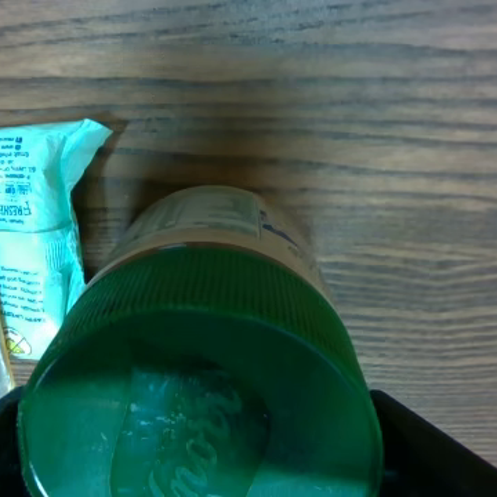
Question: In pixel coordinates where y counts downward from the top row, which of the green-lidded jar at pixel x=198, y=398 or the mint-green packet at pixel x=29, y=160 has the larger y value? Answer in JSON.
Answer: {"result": "the green-lidded jar"}

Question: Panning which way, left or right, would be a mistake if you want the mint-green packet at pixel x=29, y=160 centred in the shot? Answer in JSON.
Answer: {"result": "right"}

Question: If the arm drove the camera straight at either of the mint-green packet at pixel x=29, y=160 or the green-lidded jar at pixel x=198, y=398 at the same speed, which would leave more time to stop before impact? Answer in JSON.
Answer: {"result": "the mint-green packet"}

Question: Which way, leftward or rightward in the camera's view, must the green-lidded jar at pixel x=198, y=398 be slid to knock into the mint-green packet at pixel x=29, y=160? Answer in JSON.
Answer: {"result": "leftward"}

